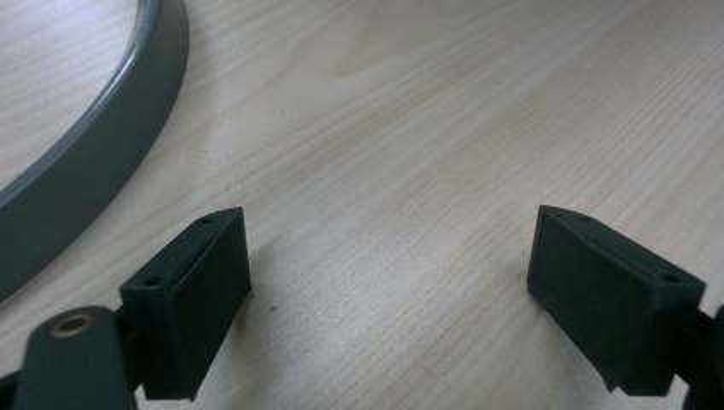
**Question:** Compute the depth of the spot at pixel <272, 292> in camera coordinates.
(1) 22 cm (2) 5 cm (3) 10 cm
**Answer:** 3

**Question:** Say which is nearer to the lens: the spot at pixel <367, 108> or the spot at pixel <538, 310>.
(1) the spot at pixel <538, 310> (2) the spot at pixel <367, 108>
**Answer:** 1

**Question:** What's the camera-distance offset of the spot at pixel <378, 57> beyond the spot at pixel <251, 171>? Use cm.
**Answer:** 3 cm.

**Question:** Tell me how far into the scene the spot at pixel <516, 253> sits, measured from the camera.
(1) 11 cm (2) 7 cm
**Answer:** 1

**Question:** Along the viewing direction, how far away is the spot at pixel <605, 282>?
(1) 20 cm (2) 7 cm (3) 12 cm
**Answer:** 2

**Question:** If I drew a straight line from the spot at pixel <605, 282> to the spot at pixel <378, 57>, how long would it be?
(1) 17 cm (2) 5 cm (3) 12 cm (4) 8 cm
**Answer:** 3

